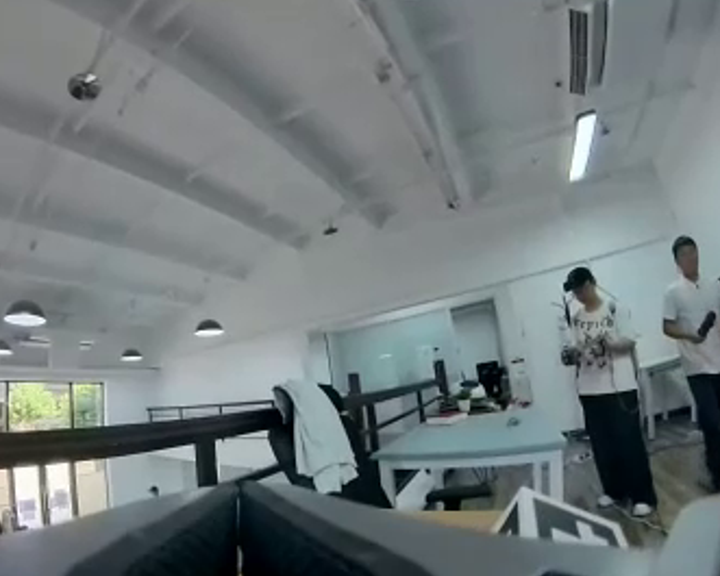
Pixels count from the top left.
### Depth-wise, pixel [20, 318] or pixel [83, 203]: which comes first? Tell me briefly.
Looks like pixel [20, 318].

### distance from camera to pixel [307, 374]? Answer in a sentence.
I'd say 549 cm.

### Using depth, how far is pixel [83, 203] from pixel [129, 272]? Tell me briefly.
Best guess: 195 cm.

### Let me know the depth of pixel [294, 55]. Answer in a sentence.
I'd say 240 cm.

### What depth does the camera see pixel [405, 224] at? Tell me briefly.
540 cm.

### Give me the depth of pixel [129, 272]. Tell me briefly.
Roughly 479 cm.

